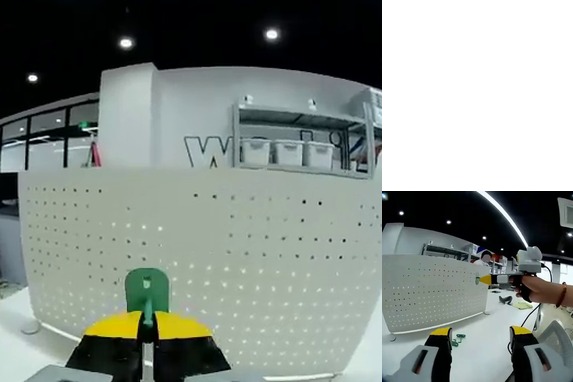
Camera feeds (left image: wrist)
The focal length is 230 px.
When the white plate near (211, 263) and the spot at (245, 79) are compared by camera distance, the farther is the spot at (245, 79).
Of the spot at (165, 112) and the green hook near (147, 291), the one farther from the camera is the spot at (165, 112).
The distance of the green hook near (147, 291) from the white plate near (211, 263) is about 217 millimeters.
In this image, the depth of the spot at (302, 328) is roughly 302 millimeters.
The depth of the spot at (181, 297) is 335 millimeters.
Going straight from the spot at (302, 328) to the spot at (320, 133) covers 2803 millimeters.
Comparing the spot at (256, 245) and the spot at (320, 133), the more distant object is the spot at (320, 133).
The spot at (281, 350) lies at roughly 309 millimeters from the camera.
